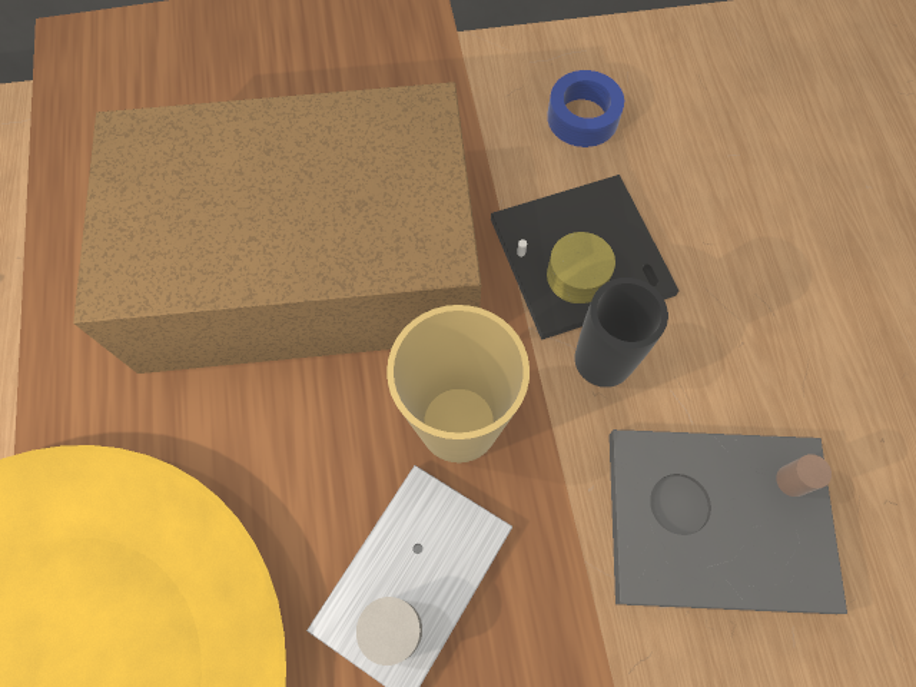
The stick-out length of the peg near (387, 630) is 1.0 in.
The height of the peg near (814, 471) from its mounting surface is 1.0 in.
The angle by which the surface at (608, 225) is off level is 0°.
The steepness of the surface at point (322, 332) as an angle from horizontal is 90°.
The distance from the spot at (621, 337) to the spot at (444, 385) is 4.4 in.
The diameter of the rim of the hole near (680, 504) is 1.3 in.
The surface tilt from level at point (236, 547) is 27°.
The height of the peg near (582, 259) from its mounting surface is 0.8 in.
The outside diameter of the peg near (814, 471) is 0.7 in.
